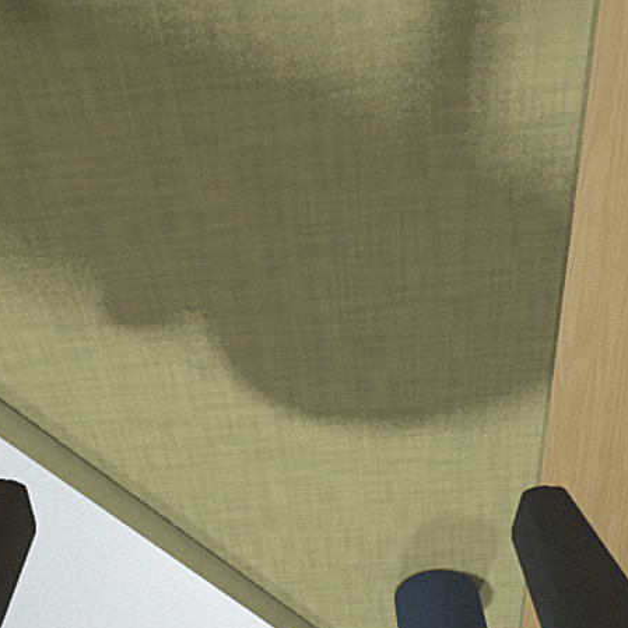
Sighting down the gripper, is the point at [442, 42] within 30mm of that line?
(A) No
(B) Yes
A
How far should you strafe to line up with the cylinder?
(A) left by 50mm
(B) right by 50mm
B
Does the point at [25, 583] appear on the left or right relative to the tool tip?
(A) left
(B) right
A
